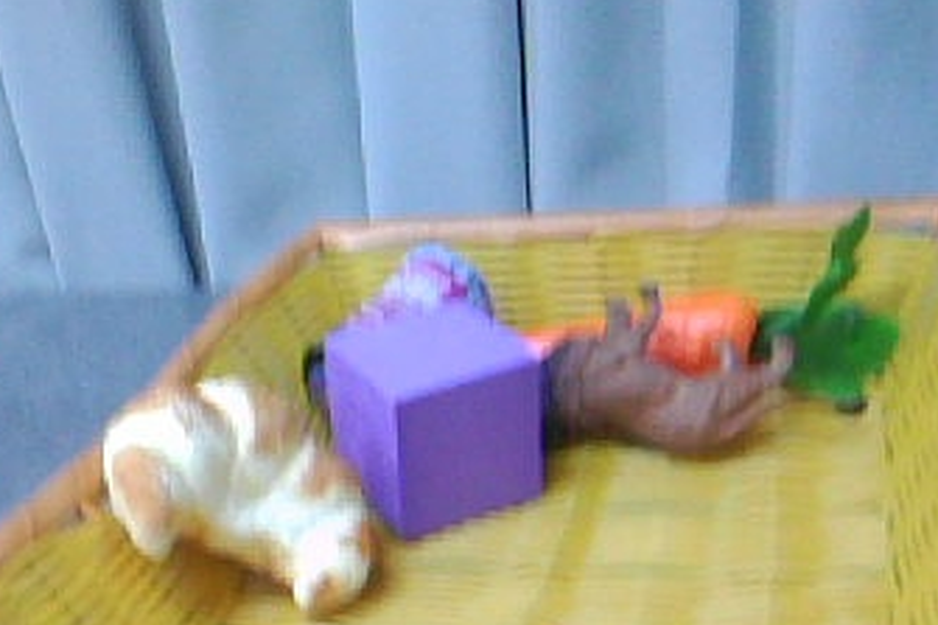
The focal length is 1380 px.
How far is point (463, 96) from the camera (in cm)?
69.8
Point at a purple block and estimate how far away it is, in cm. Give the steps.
Location: (432, 388)
Opposite edges: (419, 315), (461, 519)
Apparent size = sqrt((461 - 419)^2 + (519 - 315)^2) = 208 px
Actual size ≈ 7.8 cm
Distance = focal length * actual size / apparent size = 1380 * 7.8 / 208 = 51.8 cm
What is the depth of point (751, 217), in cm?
57.9
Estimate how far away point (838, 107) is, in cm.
66.8
